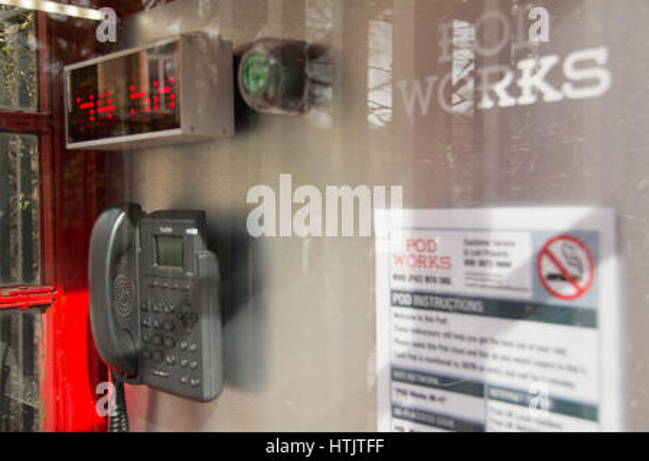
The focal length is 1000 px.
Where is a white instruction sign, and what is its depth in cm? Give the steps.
Position in the image: (499, 320)
Edge pixels: (378, 311), (617, 329)
Size in pixels = √((617 − 378)² + (329 − 311)²) = 240 px
Real size ≈ 19.6 cm
Distance from the camera = focal length × real size / size in pixels = 1000 × 19.6 / 240 = 81.7 cm
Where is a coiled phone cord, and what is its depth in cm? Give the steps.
Position in the image: (118, 408)
Edge pixels: (114, 372), (118, 431)
Size in pixels = √((118 − 114)² + (431 − 372)²) = 59 px
Real size ≈ 6.7 cm
Distance from the camera = focal length × real size / size in pixels = 1000 × 6.7 / 59 = 113.6 cm
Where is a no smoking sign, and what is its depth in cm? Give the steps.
Position in the image: (566, 267)
Edge pixels: (558, 236), (573, 298)
Size in pixels = √((573 − 558)² + (298 − 236)²) = 64 px
Real size ≈ 5.0 cm
Distance from the camera = focal length × real size / size in pixels = 1000 × 5.0 / 64 = 78.1 cm
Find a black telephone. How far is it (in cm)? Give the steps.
Position in the image: (156, 300)
Edge pixels: (131, 203), (182, 396)
Size in pixels = √((182 − 131)² + (396 − 203)²) = 200 px
Real size ≈ 20.9 cm
Distance from the camera = focal length × real size / size in pixels = 1000 × 20.9 / 200 = 104.5 cm
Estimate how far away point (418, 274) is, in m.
0.861
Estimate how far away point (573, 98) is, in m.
0.777
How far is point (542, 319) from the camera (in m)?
0.795
